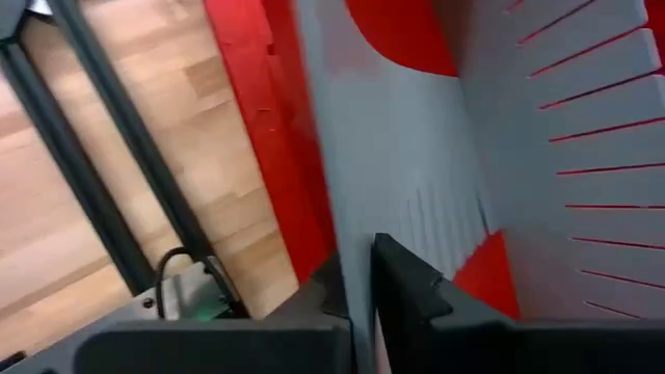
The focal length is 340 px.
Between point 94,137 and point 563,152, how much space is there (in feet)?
1.386

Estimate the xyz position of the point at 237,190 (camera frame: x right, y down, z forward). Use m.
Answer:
(-0.096, 0.000, 0.331)

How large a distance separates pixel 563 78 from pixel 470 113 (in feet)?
0.356

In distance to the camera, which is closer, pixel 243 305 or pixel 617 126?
pixel 617 126

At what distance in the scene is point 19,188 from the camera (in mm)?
286

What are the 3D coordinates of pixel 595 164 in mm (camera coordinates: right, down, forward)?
(215, -21, 275)

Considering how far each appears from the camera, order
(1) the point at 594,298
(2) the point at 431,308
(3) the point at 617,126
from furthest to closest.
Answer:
(1) the point at 594,298 → (3) the point at 617,126 → (2) the point at 431,308

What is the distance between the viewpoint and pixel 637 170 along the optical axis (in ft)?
0.819

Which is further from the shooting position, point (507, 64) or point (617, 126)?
point (507, 64)

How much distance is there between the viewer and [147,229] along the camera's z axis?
308 mm

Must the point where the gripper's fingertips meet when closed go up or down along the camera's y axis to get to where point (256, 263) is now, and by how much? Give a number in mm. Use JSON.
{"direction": "down", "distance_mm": 53}

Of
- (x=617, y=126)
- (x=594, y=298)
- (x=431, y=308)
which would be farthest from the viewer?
(x=594, y=298)

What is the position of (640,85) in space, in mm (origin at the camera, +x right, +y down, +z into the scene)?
(212, -73, 232)

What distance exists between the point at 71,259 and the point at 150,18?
0.235m

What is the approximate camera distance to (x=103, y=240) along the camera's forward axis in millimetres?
289

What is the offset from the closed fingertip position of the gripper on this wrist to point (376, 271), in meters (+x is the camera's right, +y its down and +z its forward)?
(0.001, 0.002, -0.021)

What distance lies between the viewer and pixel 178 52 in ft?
1.073

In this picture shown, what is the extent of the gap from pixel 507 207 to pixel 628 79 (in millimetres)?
168

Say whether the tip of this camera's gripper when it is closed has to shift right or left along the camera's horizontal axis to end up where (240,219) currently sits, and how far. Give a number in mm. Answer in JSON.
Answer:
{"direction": "left", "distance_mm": 103}

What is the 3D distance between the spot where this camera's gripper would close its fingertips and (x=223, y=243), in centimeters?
24.8

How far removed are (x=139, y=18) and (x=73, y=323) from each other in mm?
285

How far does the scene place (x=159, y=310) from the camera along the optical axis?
28.4 centimetres

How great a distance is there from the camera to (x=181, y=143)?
32.1 cm

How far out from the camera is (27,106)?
0.919 feet

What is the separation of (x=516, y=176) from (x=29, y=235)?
1.507 feet

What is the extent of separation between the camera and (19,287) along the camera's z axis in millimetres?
282
